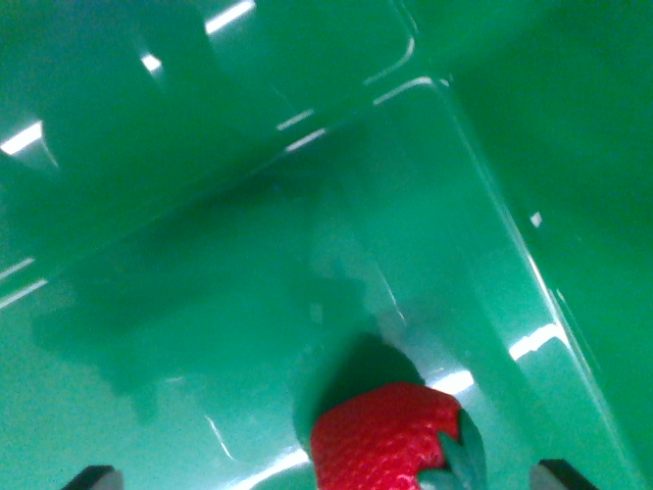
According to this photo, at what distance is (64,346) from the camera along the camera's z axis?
0.119 m

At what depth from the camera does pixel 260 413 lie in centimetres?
13.0

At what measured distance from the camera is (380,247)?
0.128 meters

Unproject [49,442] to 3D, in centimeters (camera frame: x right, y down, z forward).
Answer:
(-5.4, 3.7, 12.2)

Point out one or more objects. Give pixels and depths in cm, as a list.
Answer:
- shiny green bin (204, 204): 12.0 cm
- red strawberry (382, 439): 10.5 cm

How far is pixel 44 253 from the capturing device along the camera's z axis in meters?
0.115

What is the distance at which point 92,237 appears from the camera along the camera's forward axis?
117mm

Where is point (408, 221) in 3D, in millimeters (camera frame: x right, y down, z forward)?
(16, -6, 128)

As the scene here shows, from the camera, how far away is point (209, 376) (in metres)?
0.126

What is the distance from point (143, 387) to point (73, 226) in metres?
0.034

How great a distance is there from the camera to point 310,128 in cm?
12.1

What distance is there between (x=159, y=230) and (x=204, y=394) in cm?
3.5

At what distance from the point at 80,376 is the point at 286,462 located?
4.5 centimetres

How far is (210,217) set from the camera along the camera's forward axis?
120mm

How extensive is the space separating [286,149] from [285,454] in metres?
0.064
